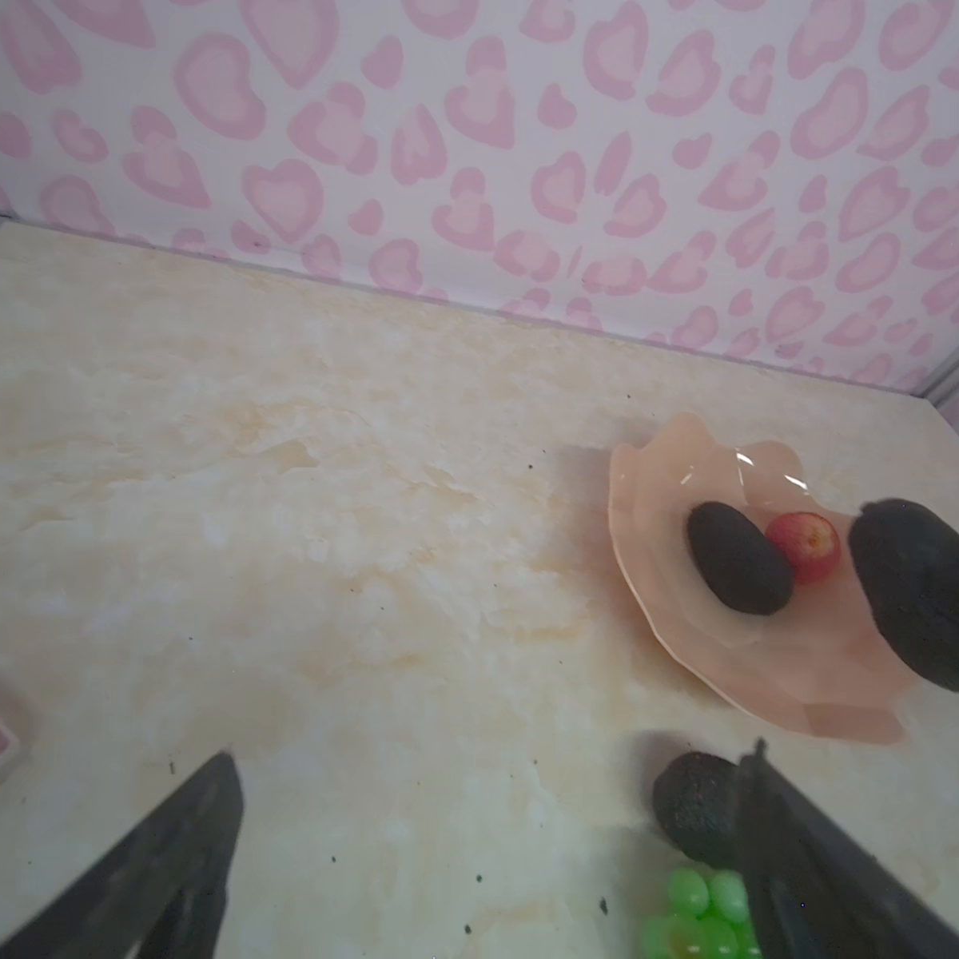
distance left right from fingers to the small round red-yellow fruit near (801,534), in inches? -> right: 9.8
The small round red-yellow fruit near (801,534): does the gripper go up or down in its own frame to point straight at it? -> down
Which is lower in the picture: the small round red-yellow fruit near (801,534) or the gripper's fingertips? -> the gripper's fingertips
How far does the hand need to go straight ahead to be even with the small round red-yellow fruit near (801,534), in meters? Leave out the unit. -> 0.283
